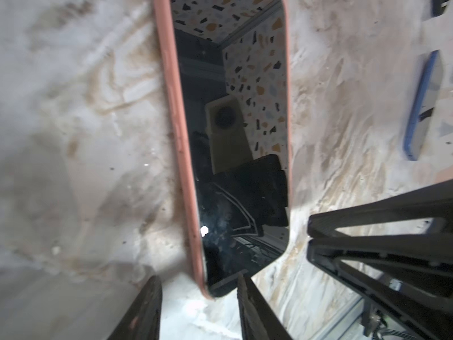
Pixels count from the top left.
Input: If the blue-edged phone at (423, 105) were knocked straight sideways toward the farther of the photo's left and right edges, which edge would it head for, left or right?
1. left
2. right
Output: 1
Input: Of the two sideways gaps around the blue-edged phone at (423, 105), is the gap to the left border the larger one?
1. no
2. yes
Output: 2
